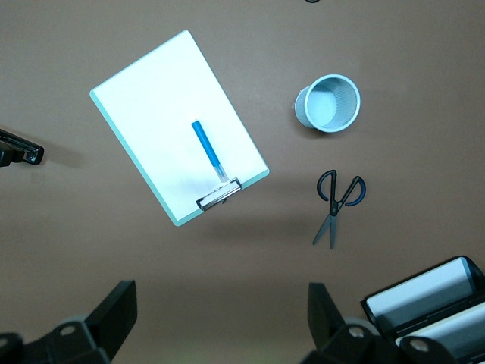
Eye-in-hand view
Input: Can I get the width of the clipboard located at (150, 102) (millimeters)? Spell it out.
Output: Two hundred twenty-two millimetres.
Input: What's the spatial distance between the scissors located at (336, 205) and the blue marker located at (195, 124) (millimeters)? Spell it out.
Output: Three hundred nineteen millimetres.
